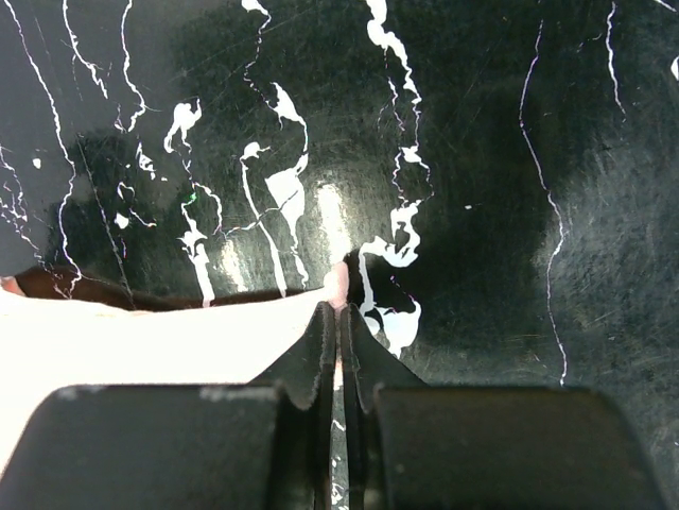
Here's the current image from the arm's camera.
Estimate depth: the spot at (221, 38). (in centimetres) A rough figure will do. 14 cm.
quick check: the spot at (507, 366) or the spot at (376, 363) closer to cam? The spot at (376, 363).
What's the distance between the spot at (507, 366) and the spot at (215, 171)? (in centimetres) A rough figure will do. 12 cm.
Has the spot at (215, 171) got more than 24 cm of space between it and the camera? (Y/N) N.
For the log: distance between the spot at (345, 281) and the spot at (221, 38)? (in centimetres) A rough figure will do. 9 cm.
